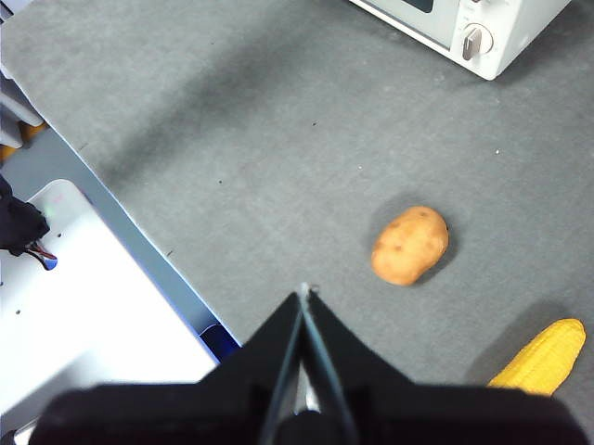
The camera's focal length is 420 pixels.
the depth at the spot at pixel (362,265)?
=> 47.5cm
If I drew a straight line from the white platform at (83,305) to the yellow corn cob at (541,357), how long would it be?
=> 49.5cm
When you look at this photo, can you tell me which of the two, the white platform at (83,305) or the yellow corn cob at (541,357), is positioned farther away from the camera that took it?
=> The white platform
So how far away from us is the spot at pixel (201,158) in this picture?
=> 55.8cm
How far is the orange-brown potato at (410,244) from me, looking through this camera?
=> 41.7cm
